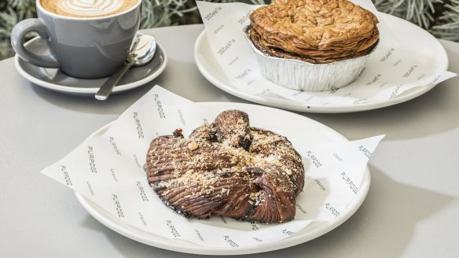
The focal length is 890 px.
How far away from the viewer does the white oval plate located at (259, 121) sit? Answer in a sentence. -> In this image, the depth of the white oval plate located at (259, 121) is roughly 754 millimeters.
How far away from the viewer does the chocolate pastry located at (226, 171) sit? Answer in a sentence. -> In this image, the depth of the chocolate pastry located at (226, 171) is roughly 642 millimeters.
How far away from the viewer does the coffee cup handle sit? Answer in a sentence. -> In this image, the depth of the coffee cup handle is roughly 810 millimeters.
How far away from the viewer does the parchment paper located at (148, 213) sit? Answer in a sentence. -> In this image, the depth of the parchment paper located at (148, 213) is roughly 637 millimeters.
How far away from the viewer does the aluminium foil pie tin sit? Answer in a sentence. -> In this image, the depth of the aluminium foil pie tin is roughly 820 millimeters.
